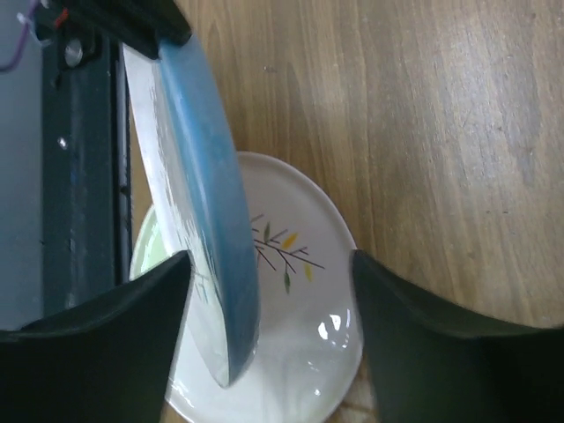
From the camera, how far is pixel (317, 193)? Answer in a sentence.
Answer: Pixel (317, 193) lies at roughly 231 millimetres from the camera.
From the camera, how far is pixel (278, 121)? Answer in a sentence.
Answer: Pixel (278, 121) lies at roughly 259 millimetres from the camera.
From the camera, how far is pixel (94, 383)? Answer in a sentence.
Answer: Pixel (94, 383) lies at roughly 75 millimetres from the camera.
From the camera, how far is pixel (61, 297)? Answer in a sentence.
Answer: Pixel (61, 297) lies at roughly 375 millimetres from the camera.
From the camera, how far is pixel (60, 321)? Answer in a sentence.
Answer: Pixel (60, 321) lies at roughly 78 millimetres from the camera.
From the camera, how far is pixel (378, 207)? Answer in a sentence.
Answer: Pixel (378, 207) lies at roughly 219 millimetres from the camera.
